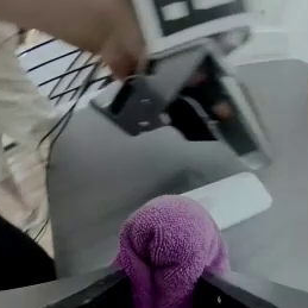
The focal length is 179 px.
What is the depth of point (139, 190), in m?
0.216
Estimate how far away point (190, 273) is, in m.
0.086
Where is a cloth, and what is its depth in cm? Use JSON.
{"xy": [168, 269], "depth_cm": 8.7}
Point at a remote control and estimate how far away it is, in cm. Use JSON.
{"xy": [225, 200], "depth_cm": 18.5}
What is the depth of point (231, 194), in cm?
18.8
